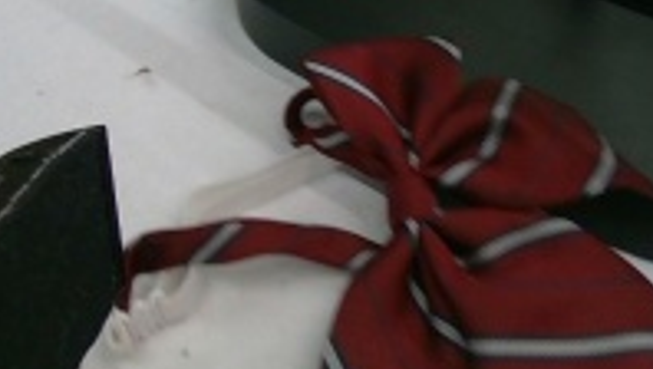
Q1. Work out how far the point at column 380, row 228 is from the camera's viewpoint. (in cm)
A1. 24.9 cm

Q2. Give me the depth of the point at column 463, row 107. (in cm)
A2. 24.3 cm

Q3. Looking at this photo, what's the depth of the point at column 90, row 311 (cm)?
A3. 8.6 cm

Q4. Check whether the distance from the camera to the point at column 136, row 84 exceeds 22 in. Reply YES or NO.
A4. NO

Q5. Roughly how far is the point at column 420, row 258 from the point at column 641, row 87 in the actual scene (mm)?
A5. 138 mm

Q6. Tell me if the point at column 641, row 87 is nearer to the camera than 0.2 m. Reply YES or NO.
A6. NO

